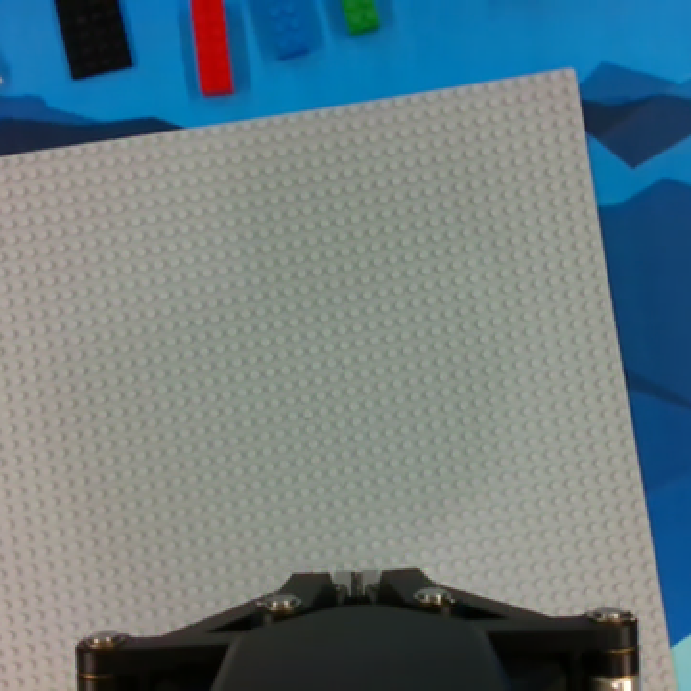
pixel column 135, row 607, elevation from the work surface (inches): 0
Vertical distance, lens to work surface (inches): 18
